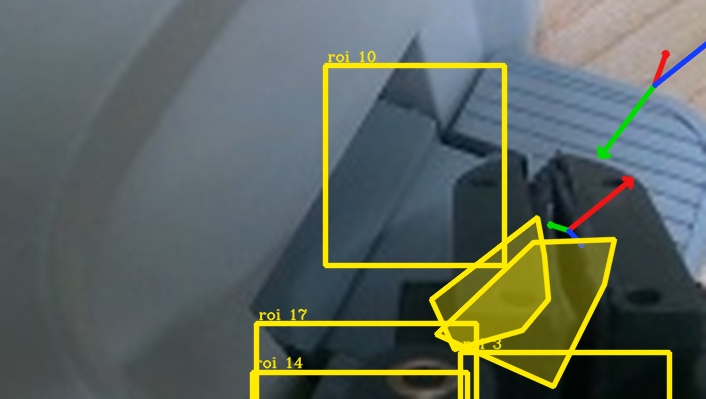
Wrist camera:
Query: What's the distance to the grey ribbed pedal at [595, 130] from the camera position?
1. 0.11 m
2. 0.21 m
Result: 1.
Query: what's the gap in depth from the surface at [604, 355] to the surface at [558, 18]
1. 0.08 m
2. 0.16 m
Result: 1.
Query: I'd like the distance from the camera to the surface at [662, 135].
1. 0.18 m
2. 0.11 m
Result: 2.
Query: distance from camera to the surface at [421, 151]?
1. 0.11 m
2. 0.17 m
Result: 1.
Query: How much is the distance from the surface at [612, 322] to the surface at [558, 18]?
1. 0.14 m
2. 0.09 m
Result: 2.
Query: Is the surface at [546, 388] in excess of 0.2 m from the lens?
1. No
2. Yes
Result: 1.
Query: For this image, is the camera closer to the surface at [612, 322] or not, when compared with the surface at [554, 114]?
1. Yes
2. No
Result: 1.
